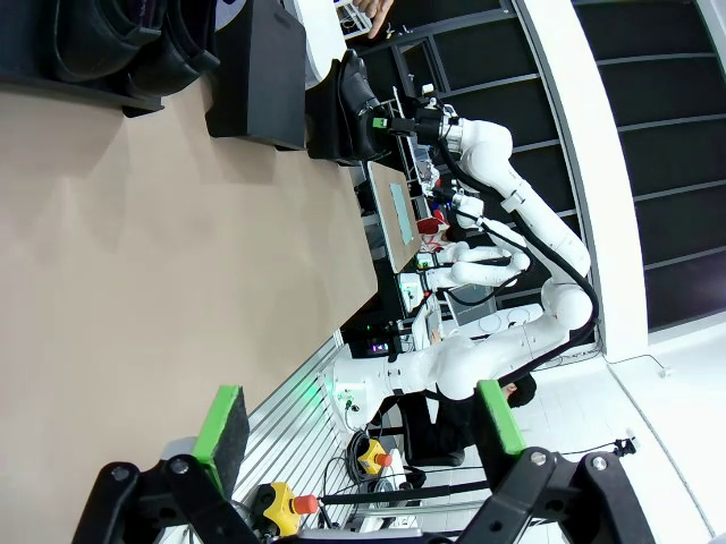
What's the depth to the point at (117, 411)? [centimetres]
30.8 cm
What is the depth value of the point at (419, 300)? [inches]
93.4 in
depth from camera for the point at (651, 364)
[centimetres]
356.6 cm
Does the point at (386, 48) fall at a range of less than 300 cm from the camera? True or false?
false
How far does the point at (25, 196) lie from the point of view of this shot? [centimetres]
25.1 cm
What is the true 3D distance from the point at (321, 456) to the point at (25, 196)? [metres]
0.878 m
